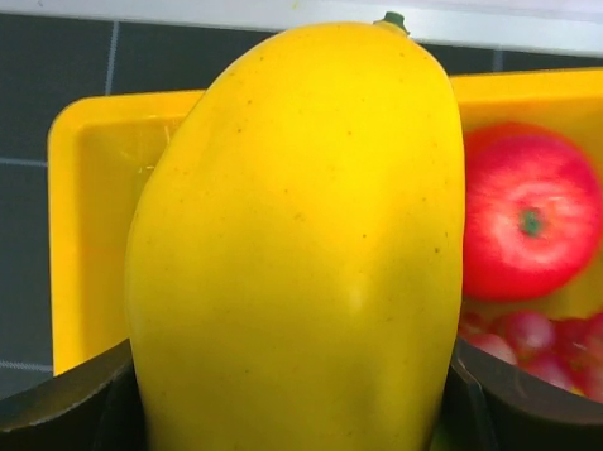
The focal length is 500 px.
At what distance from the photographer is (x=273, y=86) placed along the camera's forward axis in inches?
3.08

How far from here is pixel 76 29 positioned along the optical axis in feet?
0.917

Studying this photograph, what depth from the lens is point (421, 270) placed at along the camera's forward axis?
78 millimetres

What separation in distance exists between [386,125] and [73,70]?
25.1 centimetres

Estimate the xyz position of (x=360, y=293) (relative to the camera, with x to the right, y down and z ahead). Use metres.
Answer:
(0.009, 0.010, 0.071)

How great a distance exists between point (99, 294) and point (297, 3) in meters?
0.188

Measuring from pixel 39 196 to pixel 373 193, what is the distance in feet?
0.809

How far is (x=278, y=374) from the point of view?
2.77 inches

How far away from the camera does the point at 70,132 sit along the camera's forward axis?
0.686 ft

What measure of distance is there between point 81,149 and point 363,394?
18.0 cm

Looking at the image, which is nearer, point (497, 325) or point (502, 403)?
point (502, 403)

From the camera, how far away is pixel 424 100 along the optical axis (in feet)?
0.275

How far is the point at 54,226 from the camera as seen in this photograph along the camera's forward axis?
0.671 feet

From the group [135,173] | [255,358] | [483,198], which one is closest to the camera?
[255,358]

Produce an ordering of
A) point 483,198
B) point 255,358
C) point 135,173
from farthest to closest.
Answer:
point 135,173, point 483,198, point 255,358

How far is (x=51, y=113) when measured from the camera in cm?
27.4

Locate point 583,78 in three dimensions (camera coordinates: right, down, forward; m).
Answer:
(0.114, -0.059, 0.201)

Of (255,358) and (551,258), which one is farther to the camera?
(551,258)

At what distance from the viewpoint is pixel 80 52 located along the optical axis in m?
0.278

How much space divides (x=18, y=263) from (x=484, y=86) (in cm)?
24.6

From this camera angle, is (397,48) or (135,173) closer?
(397,48)

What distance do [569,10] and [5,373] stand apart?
35.0 centimetres

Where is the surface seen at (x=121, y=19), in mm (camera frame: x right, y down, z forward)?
(-100, -114, 282)
